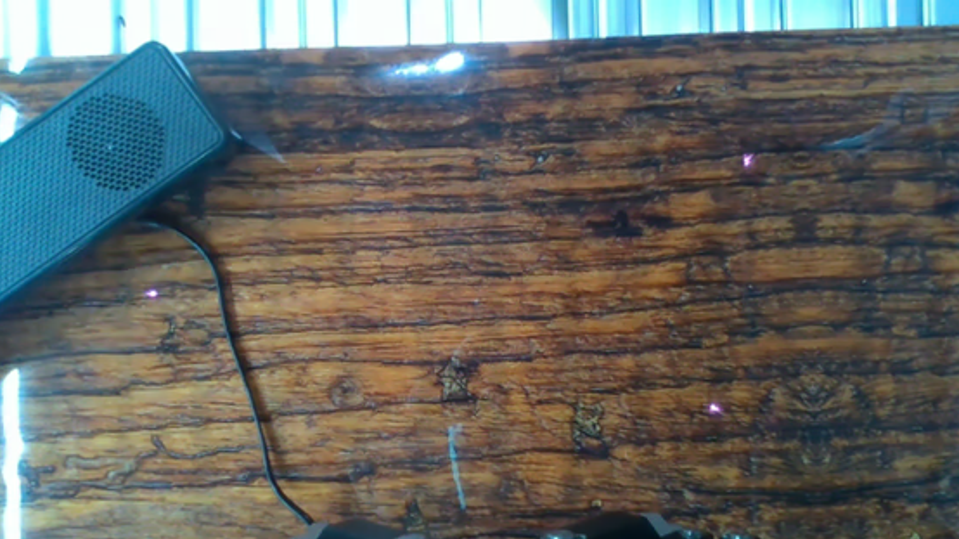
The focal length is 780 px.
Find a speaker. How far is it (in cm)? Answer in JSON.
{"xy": [101, 156], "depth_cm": 36.3}
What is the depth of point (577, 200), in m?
0.426
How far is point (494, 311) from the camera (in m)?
0.425
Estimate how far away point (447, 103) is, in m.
0.426
